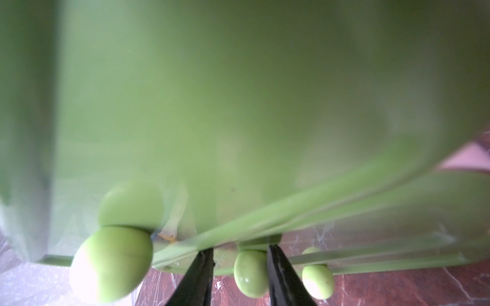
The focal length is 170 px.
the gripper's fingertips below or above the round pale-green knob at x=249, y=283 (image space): above
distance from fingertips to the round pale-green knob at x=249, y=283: 0.015 meters
